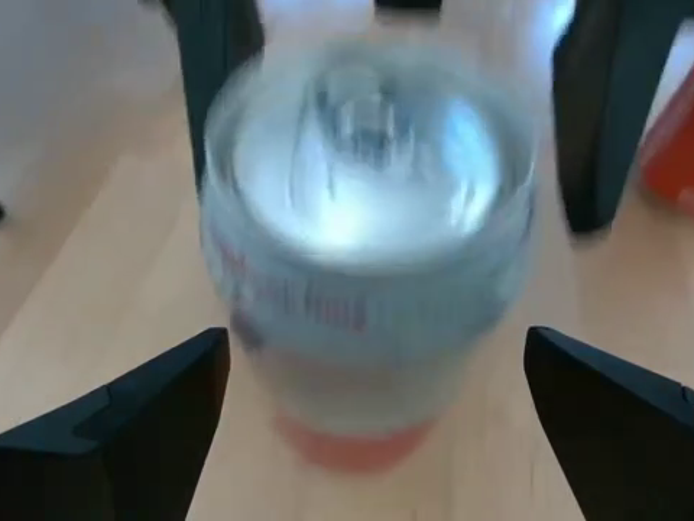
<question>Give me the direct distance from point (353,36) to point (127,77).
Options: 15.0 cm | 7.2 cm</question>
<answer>15.0 cm</answer>
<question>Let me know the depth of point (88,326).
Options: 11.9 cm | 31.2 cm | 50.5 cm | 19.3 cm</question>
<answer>19.3 cm</answer>
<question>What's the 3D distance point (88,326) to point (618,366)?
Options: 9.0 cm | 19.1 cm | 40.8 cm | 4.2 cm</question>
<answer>19.1 cm</answer>
